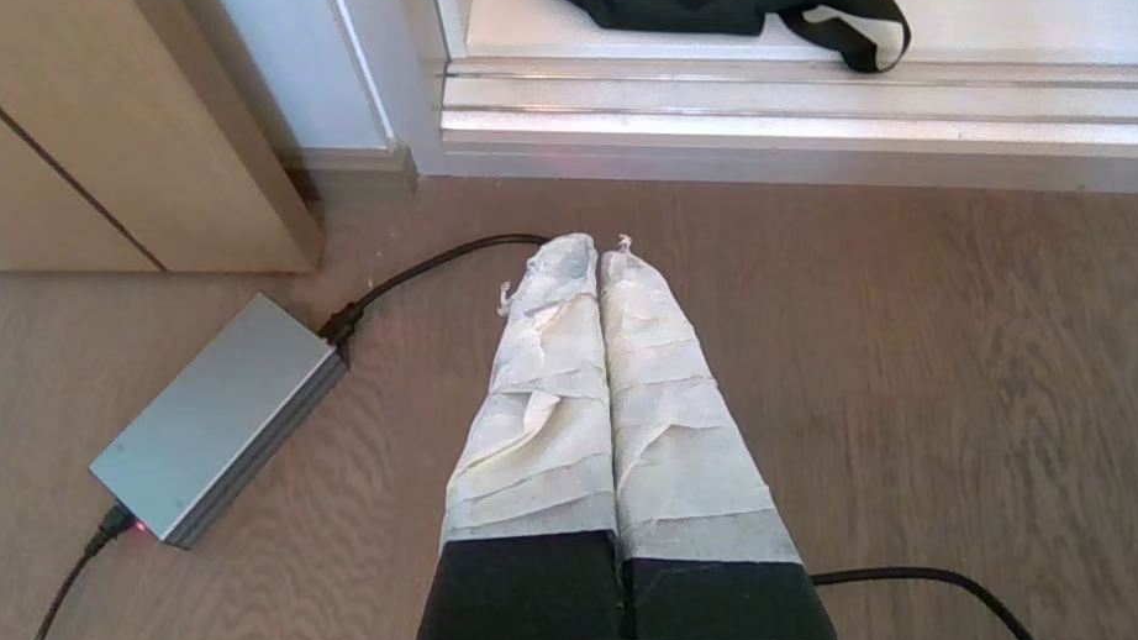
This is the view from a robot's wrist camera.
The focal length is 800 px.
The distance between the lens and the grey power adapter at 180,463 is 702 mm.
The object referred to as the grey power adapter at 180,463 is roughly 216 mm long.
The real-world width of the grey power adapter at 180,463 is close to 112 mm.
